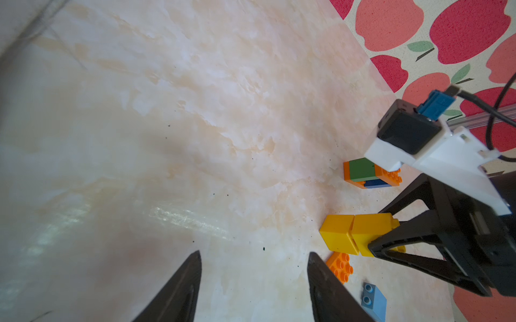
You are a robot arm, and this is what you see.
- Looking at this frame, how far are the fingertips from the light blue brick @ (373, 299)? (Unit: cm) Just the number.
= 27.1
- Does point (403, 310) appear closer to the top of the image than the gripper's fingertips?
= No
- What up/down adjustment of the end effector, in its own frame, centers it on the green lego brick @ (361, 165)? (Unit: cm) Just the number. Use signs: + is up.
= -5.5
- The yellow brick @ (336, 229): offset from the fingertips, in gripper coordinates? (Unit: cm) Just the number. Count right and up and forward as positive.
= 10.0, -8.6, 9.8
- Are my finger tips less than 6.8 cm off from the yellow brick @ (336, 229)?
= No
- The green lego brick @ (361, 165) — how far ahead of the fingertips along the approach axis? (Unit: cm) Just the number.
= 19.2
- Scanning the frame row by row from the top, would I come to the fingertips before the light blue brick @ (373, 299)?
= Yes
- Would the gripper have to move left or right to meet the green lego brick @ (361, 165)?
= right
